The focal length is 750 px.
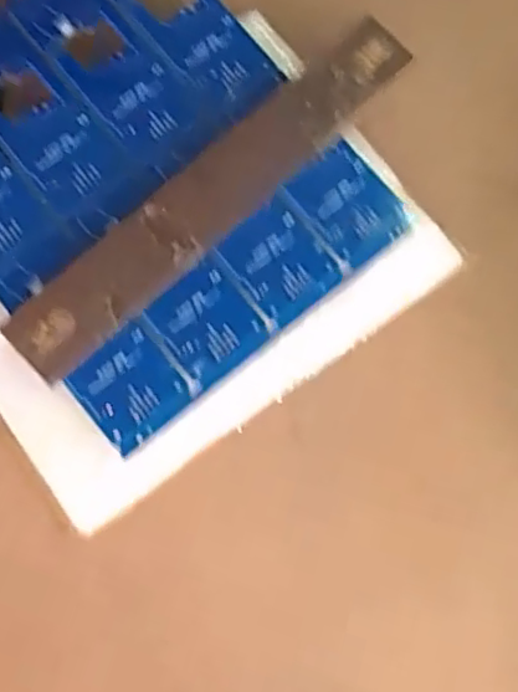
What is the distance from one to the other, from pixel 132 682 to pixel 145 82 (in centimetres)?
25.5

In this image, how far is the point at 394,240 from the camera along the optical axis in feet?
1.081

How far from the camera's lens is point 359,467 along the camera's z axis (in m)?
0.327

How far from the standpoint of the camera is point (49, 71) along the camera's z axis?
323mm

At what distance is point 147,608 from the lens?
30.6 centimetres

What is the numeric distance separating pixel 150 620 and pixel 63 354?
0.378 feet

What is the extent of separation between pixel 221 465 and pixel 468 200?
172 mm

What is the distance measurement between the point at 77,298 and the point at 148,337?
34 millimetres

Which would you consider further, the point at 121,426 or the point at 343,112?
the point at 343,112

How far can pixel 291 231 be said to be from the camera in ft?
1.060

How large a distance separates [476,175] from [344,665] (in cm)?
22.8

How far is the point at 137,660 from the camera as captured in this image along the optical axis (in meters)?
0.302

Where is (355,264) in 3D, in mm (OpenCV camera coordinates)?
(40, -35, 325)

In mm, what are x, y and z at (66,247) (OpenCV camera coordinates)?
(-80, -41, 305)

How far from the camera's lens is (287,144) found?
323 mm

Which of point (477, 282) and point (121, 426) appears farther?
point (477, 282)

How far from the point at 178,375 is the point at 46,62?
153 millimetres

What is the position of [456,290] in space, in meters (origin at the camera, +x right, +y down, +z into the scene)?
(0.088, -0.026, 0.349)

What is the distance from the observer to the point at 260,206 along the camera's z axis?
0.319 m

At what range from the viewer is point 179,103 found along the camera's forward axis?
32.9 cm
